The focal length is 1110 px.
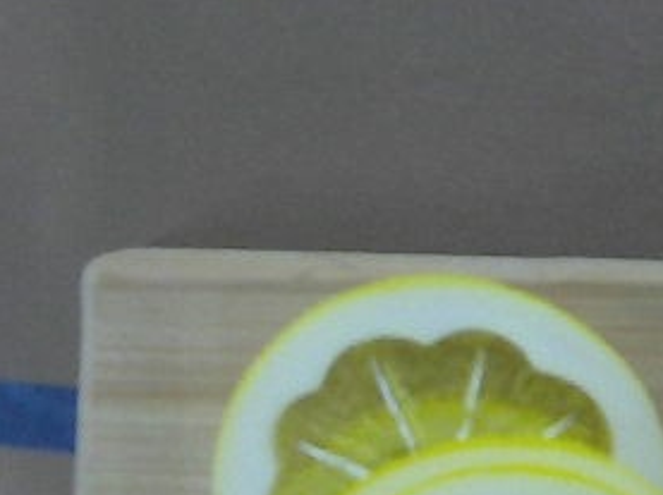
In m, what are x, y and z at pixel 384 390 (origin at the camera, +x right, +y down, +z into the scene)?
(0.007, 0.017, 0.138)

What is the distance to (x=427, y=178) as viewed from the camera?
0.166 metres

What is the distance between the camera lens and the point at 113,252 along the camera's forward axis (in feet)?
0.533

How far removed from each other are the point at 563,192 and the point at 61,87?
79 millimetres

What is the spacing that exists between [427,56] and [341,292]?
0.127ft

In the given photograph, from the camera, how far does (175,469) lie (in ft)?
0.520

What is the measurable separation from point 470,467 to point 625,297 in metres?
0.035

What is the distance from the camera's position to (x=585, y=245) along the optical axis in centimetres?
16.2

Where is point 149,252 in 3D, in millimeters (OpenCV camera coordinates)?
(-26, 0, 161)

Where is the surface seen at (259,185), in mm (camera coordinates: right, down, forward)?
(-11, -10, 170)

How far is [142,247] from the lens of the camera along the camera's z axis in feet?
0.569

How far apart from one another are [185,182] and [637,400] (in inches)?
2.96

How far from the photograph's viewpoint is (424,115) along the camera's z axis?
0.165 metres

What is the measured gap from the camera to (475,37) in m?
0.163

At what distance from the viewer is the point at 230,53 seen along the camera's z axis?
0.169 meters

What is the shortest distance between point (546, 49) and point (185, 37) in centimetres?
5.5

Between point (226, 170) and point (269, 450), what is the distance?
0.156ft

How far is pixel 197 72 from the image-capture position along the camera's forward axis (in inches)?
6.71
